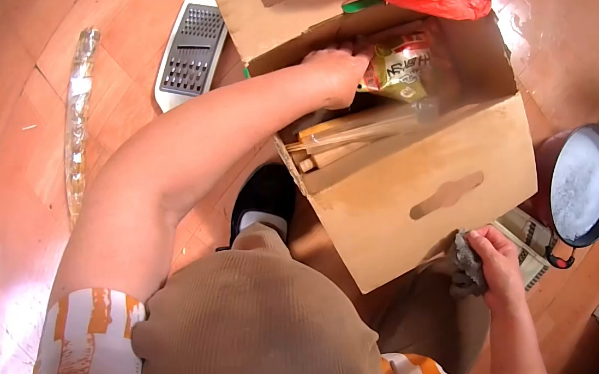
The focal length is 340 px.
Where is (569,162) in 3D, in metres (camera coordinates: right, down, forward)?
(0.495, -0.055, 0.475)

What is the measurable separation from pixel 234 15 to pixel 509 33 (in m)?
0.500

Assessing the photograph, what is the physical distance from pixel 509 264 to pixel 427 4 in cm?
32.3

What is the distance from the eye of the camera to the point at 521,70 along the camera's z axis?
514 millimetres

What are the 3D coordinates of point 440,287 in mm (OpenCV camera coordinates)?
(202, 149, 443)

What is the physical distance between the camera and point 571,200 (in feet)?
1.612

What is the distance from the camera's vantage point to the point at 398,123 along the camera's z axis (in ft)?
1.533

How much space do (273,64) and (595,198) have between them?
670mm

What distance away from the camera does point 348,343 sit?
14.5cm

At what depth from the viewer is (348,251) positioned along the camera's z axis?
0.393 meters

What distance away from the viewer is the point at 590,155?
0.471 metres

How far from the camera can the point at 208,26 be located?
470 millimetres

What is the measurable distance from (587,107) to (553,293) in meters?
0.461

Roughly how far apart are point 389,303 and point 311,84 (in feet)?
1.290

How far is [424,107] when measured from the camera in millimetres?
457

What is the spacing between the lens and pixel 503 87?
372 mm

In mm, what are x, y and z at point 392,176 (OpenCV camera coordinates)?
(105, -12, 371)
